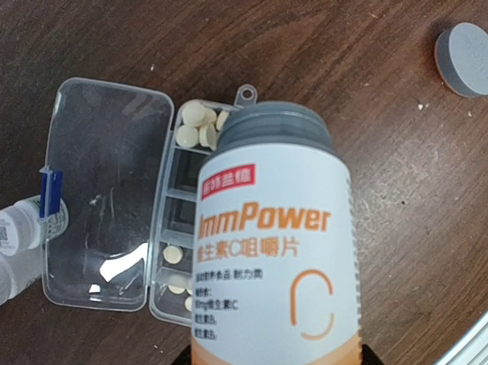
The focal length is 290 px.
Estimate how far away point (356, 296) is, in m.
0.073
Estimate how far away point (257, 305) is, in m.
0.062
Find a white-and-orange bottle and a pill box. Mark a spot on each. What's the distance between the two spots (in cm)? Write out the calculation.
White-and-orange bottle: at (277, 342), depth ≈ 6.0 cm
Pill box: at (129, 191), depth ≈ 15.7 cm
Offset in the image plane ≈ 9.7 cm
Depth offset = 15.7 - 6.0 = 9.7 cm
Total distance = sqrt(offset in the image plane^2 + depth offset^2) = sqrt(9.7^2 + 9.7^2) = 13.7 cm
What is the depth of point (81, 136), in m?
0.147
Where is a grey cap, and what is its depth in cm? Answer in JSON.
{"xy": [467, 59], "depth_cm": 13.8}
